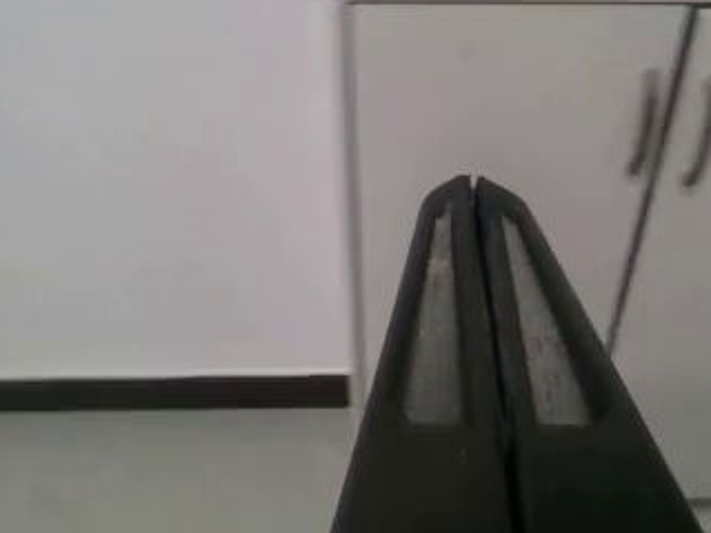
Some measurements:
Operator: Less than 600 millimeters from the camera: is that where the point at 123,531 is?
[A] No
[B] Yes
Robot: A
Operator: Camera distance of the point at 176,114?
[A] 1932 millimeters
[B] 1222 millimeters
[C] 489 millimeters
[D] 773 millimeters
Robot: D
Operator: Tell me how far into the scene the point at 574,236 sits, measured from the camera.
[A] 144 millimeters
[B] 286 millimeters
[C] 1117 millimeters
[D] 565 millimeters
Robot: D
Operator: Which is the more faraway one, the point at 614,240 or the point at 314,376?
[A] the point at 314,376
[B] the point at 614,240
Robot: A
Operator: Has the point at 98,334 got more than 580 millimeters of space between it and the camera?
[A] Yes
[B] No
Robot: A
